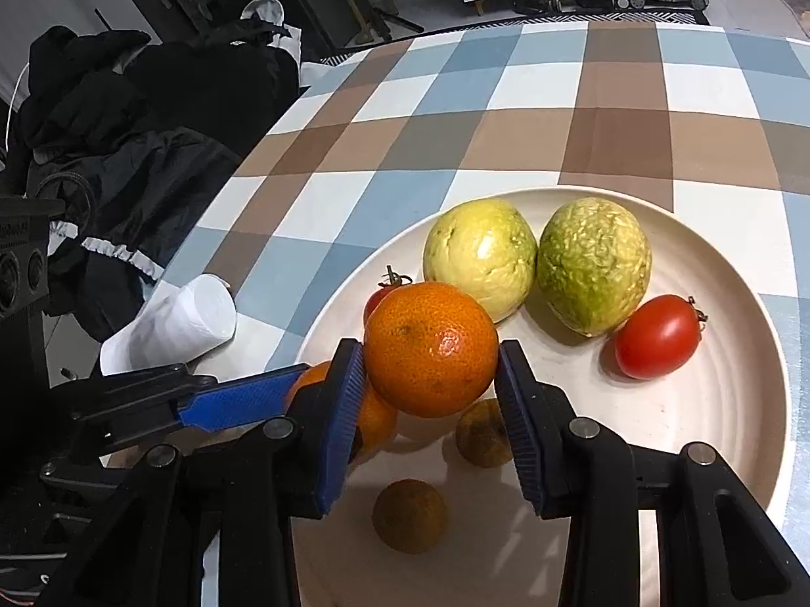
Please say whether the orange near (429, 341) is narrow enough for gripper fingers that open to 0.89 inches.
1: Yes 2: No
2
Hey, how would you shift the beige plate near (484, 590) so it ends up where the orange near (429, 341) is? Use the camera's left/right, up/down and forward/back.
1: 1 inch left, 4 inches up, 0 inches back 2: 1 inch left, 4 inches down, 0 inches back
1
